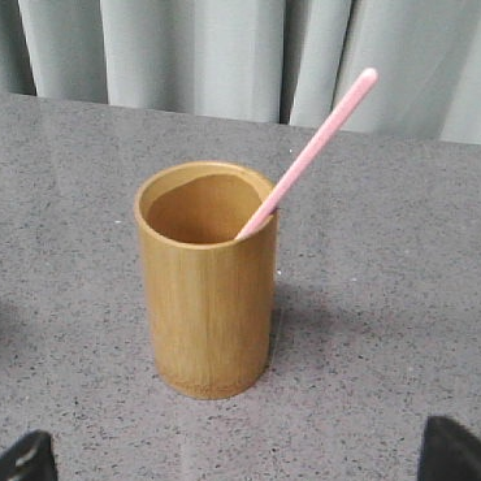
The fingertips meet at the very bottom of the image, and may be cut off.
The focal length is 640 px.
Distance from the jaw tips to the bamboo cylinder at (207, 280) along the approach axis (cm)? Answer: 21.9 centimeters forward.
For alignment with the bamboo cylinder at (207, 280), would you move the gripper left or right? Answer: That's left.
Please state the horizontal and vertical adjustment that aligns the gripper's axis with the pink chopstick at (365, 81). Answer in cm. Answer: Move the gripper 5.3 centimeters right and 6.1 centimeters up.
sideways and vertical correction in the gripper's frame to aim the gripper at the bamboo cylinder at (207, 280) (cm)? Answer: Move 1.9 centimeters left and 3.9 centimeters down.
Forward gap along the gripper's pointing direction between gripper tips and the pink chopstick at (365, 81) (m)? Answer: Something like 0.198 meters.
